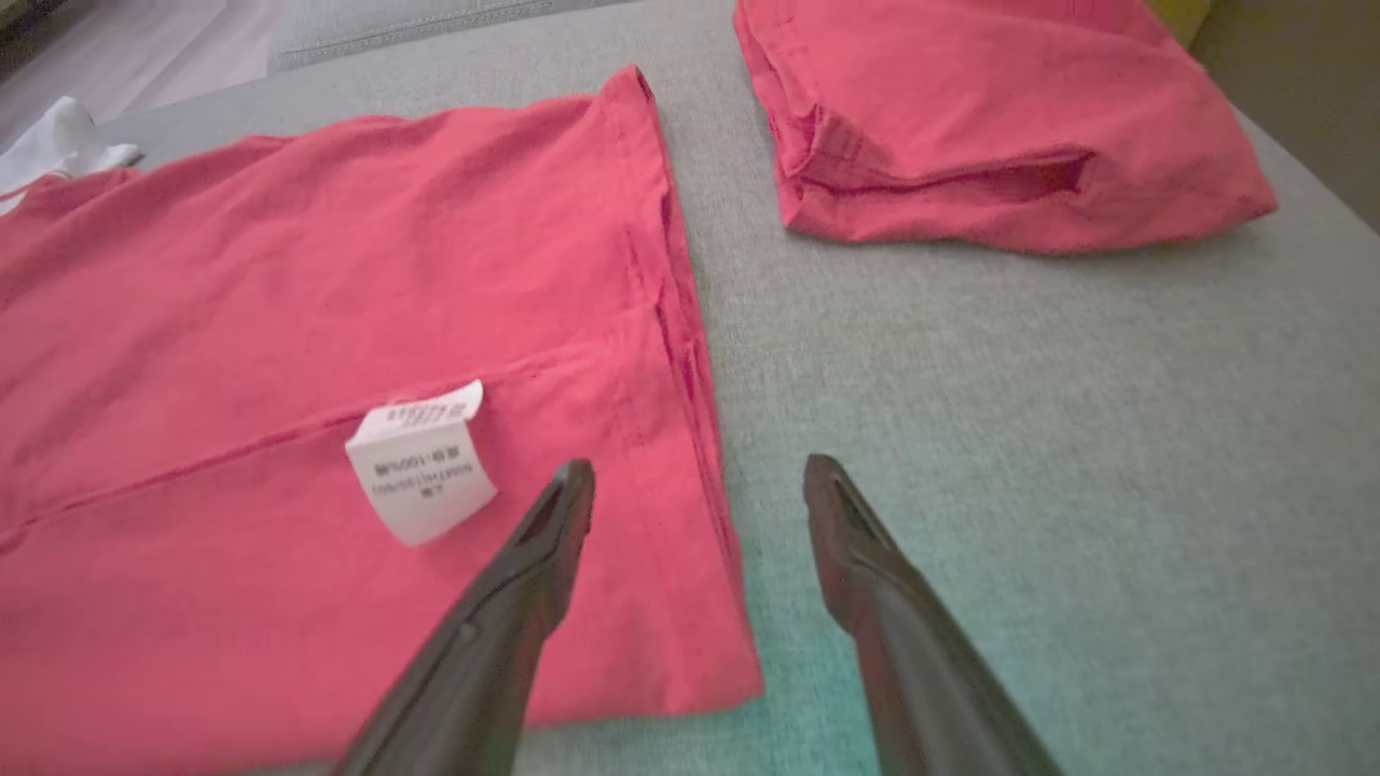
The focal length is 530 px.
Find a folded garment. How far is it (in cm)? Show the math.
Position in the image: (993, 120)
Edges: (770, 127), (1241, 127)
Span in pixels = 1241 - 770 = 471 px
Actual span ≈ 15.2 cm
Depth = focal length × actual span / span in pixels = 530 × 15.2 / 471 = 17.1 cm
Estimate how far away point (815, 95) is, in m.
0.186
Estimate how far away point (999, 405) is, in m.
0.144
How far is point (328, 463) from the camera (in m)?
0.144
